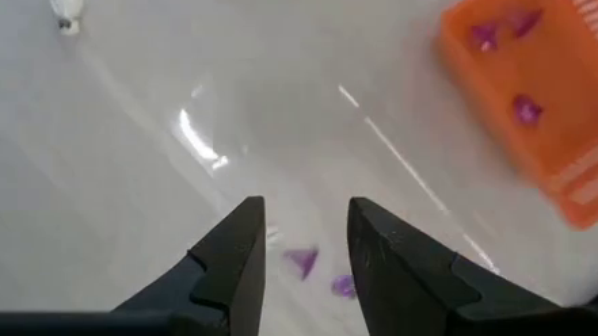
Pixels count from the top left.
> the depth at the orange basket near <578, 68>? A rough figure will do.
31 cm
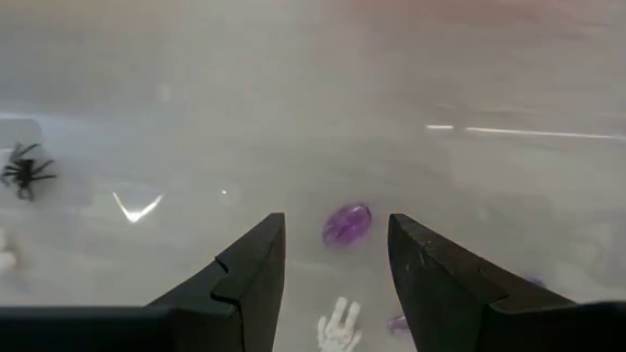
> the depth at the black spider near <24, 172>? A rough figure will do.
20 cm
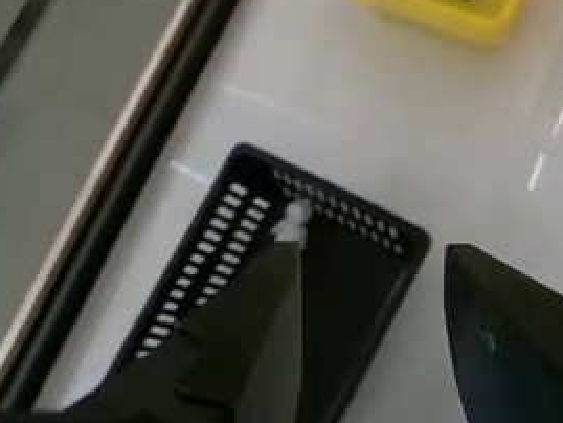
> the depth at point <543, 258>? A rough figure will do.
33 cm
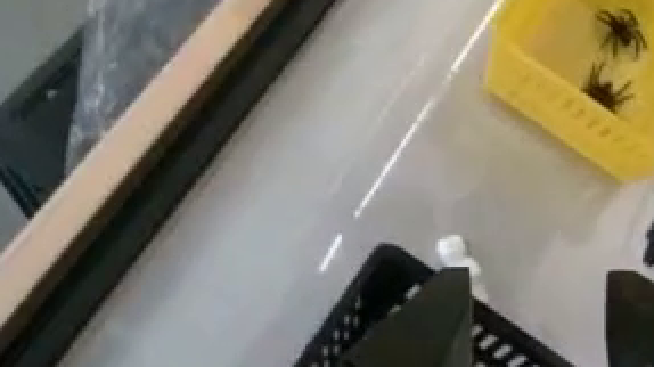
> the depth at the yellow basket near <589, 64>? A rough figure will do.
37 cm
